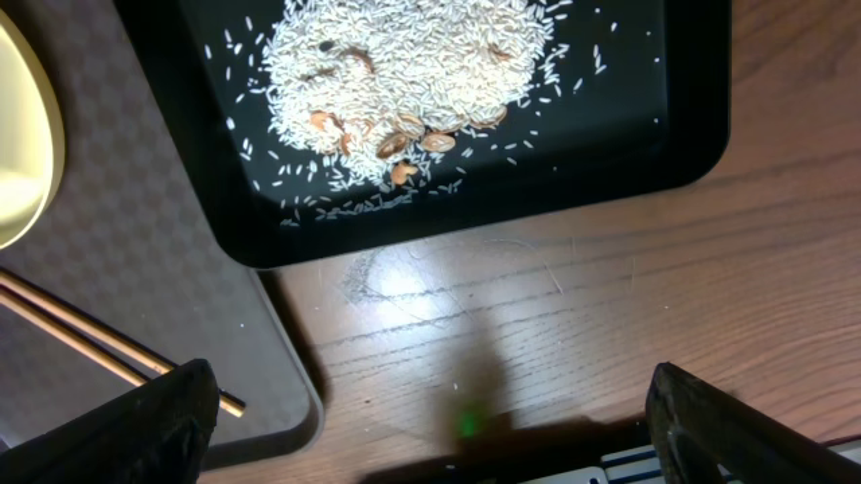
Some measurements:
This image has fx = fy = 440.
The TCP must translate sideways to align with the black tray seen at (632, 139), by 4.6 inches to the right.
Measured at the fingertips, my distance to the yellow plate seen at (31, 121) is 11.7 inches.
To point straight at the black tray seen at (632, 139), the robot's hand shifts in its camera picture up.
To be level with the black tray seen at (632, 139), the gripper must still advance 7.1 inches.
